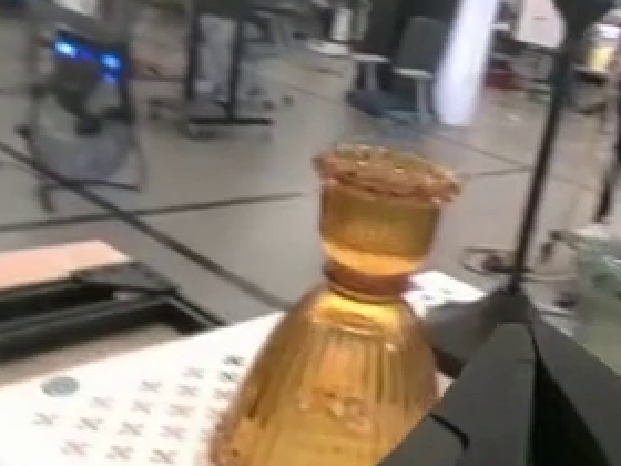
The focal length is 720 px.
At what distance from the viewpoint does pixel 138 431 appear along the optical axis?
0.698 ft

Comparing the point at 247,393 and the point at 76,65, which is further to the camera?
the point at 76,65

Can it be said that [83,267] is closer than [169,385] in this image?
No

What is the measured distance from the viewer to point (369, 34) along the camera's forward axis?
5.079 meters

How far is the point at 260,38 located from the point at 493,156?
182.3cm

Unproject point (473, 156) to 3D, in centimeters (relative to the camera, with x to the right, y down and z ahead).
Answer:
(114.2, -53.6, 497.6)

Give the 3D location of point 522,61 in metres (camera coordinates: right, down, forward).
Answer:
(1.529, -1.248, 5.073)

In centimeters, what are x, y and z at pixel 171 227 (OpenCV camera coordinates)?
(-54.2, -2.2, 315.1)

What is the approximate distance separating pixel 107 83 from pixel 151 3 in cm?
139.5

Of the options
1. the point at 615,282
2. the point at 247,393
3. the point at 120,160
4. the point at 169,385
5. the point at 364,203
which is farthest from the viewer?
the point at 120,160

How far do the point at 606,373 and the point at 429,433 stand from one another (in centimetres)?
2.6

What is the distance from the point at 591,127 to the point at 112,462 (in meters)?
4.211

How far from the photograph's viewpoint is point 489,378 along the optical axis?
83 mm

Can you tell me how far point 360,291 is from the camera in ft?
0.652

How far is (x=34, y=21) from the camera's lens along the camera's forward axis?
5120mm

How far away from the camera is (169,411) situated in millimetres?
225

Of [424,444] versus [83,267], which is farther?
[83,267]

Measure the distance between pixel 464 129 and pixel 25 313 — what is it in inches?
189.81

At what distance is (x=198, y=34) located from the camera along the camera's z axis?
4.781 metres

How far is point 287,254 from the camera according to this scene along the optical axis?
3.023 m

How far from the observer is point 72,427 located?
21.3 centimetres

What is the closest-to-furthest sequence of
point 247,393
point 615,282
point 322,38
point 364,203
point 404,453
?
point 404,453 → point 615,282 → point 364,203 → point 247,393 → point 322,38

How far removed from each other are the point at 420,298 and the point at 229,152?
13.438ft
